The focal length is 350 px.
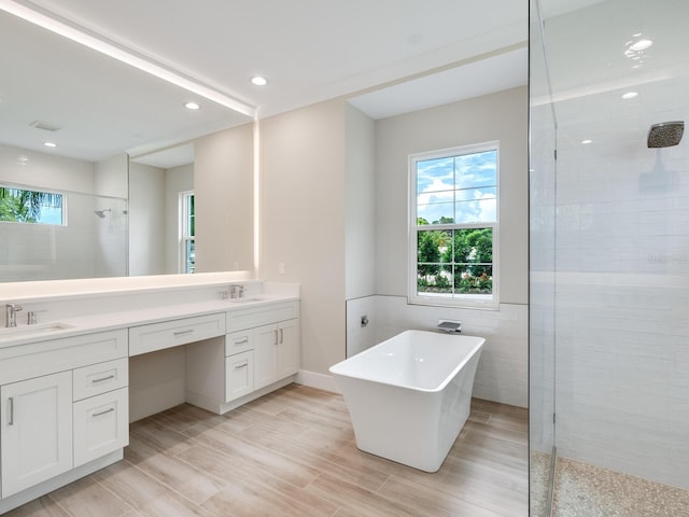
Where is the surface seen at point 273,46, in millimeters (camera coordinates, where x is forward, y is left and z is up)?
(2600, 524, 1572)

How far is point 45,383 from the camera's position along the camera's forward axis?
1.78 m

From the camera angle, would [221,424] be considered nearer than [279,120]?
Yes

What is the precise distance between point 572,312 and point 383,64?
235cm

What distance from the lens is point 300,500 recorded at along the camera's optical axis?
1799 mm

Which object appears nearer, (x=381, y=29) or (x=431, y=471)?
(x=431, y=471)

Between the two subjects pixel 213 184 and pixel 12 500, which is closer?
pixel 12 500

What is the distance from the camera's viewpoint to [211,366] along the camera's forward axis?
9.26 ft

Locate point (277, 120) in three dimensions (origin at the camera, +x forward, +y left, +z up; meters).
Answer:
(3.61, 0.69, 1.43)

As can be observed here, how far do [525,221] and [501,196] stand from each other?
30cm

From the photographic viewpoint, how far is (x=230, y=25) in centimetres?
234

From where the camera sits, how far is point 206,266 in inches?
130

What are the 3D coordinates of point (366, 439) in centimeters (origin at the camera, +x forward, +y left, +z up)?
(221, -14, -115)

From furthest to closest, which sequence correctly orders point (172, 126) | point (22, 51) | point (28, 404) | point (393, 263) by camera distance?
point (393, 263)
point (172, 126)
point (22, 51)
point (28, 404)

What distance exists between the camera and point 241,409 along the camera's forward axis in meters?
2.88

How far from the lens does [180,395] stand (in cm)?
300

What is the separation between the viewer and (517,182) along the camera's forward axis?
295cm

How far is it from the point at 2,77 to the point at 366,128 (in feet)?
8.88

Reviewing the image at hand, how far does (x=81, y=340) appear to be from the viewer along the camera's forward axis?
6.31 feet

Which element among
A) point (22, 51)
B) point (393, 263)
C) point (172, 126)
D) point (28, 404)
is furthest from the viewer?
point (393, 263)

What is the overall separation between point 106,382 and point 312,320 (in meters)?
1.75

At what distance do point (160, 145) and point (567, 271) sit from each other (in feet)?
10.5

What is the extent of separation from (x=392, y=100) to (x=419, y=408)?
2628mm
